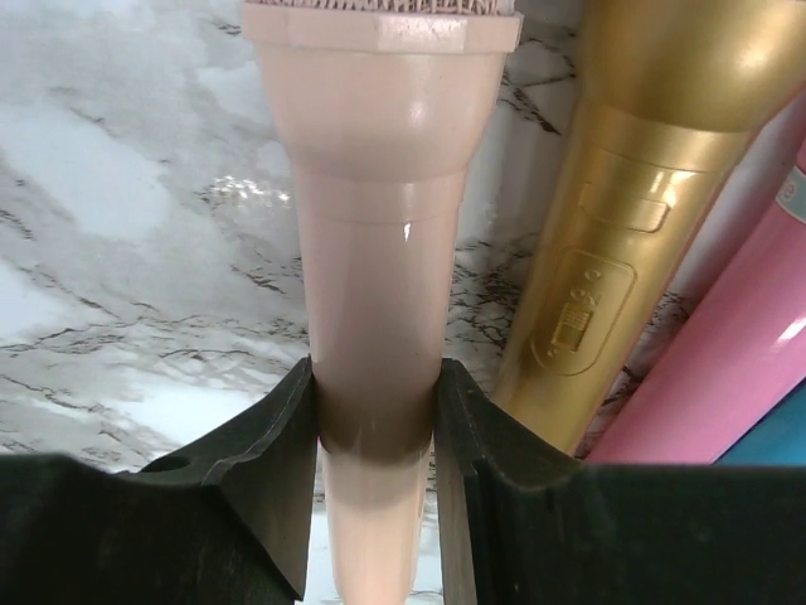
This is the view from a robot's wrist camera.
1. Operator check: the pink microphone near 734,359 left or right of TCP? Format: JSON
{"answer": "right"}
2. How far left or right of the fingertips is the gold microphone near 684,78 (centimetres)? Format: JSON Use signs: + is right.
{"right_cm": 5.4}
